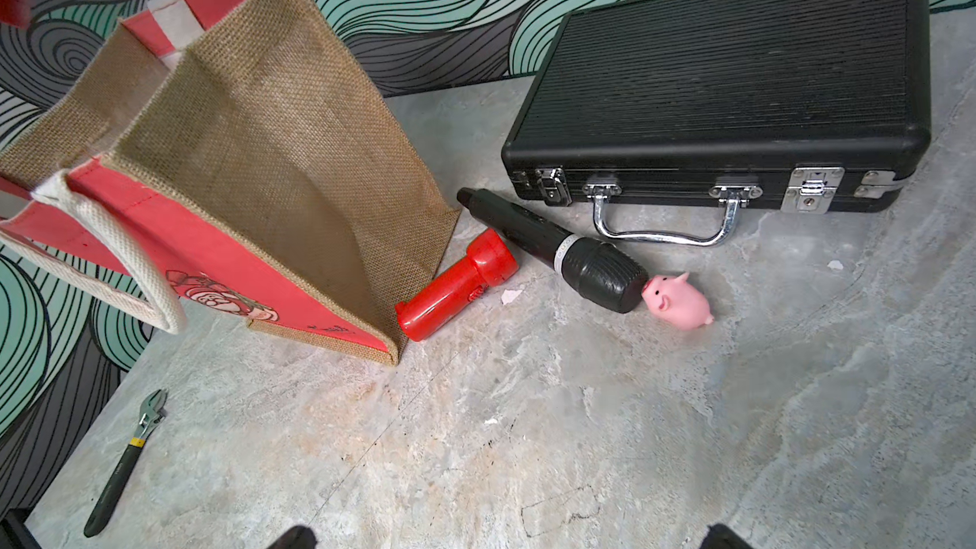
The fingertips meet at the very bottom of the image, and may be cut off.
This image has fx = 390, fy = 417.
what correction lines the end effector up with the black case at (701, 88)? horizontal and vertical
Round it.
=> Right 16 centimeters, up 11 centimeters.
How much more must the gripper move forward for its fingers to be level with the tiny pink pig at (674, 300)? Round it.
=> 19 centimeters.
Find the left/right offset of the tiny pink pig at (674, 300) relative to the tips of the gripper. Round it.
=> Right 12 centimeters.
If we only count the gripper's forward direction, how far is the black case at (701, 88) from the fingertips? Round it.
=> 30 centimeters.
